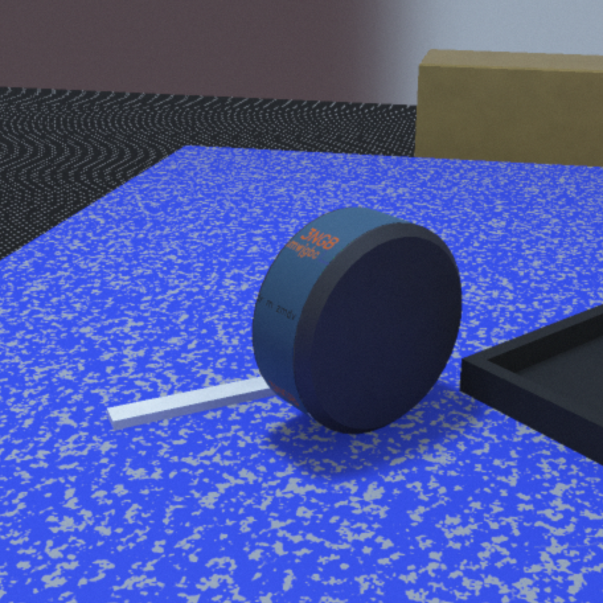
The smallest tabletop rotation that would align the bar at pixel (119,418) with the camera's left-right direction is 23°.
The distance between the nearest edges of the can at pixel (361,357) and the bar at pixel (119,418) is 0.012 metres.
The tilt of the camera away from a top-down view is 68°.
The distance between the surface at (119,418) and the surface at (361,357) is 0.101 metres.
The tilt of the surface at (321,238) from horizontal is 28°.
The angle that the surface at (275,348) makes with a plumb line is 2°.
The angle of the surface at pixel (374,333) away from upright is 0°.
